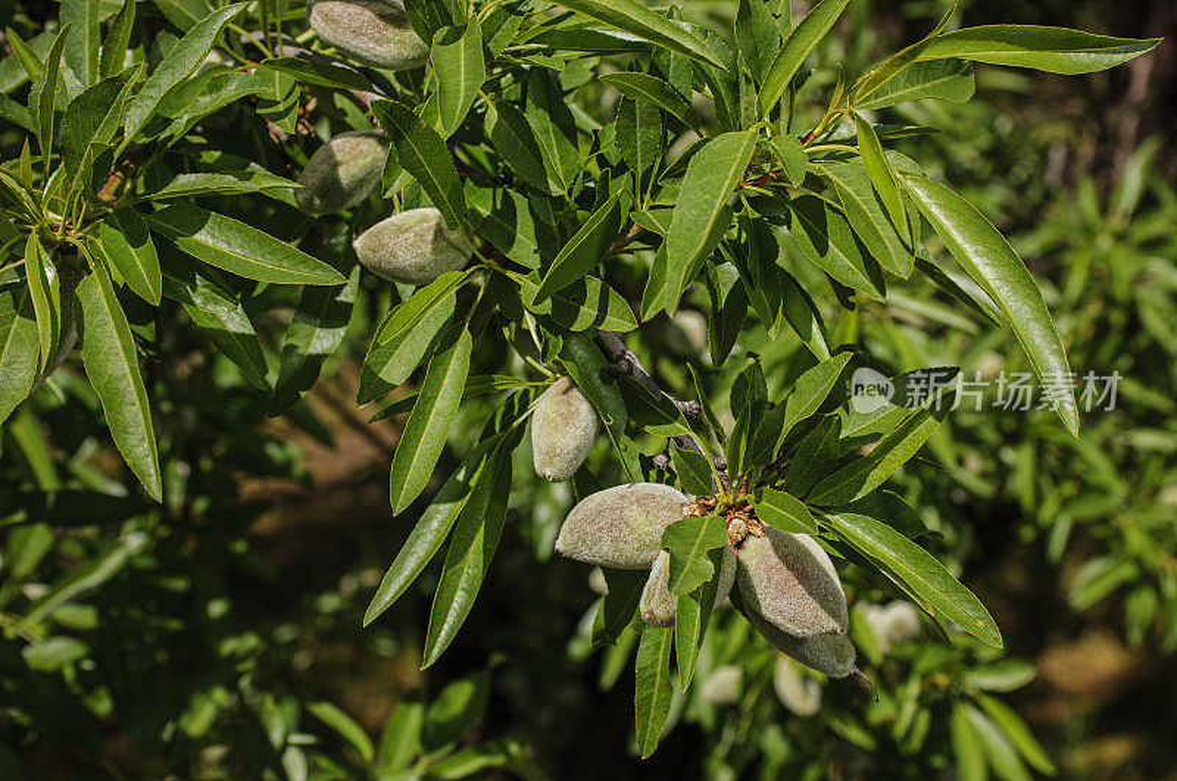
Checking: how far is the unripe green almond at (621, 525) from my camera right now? roughly 328 mm
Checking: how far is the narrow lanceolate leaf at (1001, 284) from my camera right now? roughly 312 mm
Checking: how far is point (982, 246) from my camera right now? roughly 316 mm
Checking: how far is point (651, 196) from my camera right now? roughly 346 mm
